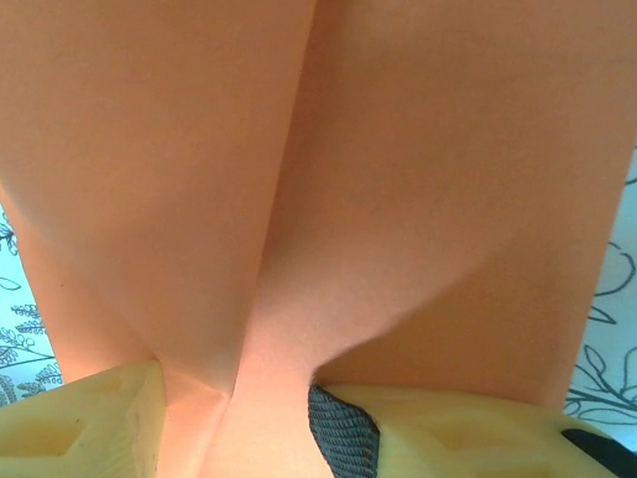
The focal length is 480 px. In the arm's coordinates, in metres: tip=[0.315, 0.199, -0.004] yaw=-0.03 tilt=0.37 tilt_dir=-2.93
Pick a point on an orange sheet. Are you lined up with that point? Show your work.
Orange sheet: pixel (294, 140)
Spot straight below the gripper: (259, 379)
Offset right in the image: about 0.006 m
Offset up in the image: about 0.052 m
Image right, in the arm's axes = (cos(yaw), sin(yaw)) = (cos(-0.03), sin(-0.03)) = (1.000, -0.030)
Image up, in the arm's axes = (-sin(yaw), cos(yaw)) = (0.030, 1.000)
Move = offset right * image right + offset up * image up = 0.006 * (1.000, -0.030) + 0.052 * (0.030, 1.000) = (0.008, 0.052) m
Goal = tip + move = (0.315, 0.199) + (0.008, 0.052) = (0.323, 0.251) m
Distance to move = sqrt(0.008^2 + 0.052^2) = 0.053 m
Lined up (within 0.02 m)? 0.053 >= 0.02, so no
